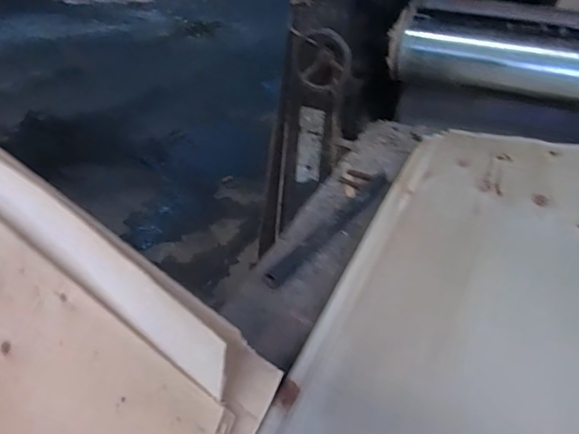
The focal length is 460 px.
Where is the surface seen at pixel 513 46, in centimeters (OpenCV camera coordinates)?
(55.9, -42.5, 114.0)

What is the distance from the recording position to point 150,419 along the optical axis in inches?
10.80

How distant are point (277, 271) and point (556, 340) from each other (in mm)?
454

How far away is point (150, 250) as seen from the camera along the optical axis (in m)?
2.040

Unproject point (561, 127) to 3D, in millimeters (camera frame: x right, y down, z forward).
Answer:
(819, -269, 1372)

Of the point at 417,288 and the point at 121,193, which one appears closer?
the point at 417,288

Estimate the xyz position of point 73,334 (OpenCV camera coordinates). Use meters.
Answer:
(-0.143, 0.078, 0.301)

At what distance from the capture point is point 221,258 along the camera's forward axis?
1.994 m

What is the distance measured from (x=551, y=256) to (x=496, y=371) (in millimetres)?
293

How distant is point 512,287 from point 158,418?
0.658 meters

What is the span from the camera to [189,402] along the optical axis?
0.846 ft

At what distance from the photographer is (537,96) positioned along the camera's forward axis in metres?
1.233

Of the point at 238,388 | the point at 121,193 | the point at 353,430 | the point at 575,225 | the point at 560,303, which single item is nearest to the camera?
the point at 238,388

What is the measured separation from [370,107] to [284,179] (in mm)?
396

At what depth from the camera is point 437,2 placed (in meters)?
1.257

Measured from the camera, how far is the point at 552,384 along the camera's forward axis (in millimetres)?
607

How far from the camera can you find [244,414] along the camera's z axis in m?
0.263

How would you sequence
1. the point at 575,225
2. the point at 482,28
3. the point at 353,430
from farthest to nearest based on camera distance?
1. the point at 482,28
2. the point at 575,225
3. the point at 353,430

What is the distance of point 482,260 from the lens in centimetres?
82.2

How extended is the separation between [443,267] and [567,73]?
0.673 m

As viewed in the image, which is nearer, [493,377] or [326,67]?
[493,377]

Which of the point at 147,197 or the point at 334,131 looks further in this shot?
the point at 147,197

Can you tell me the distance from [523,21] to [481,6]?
0.128m
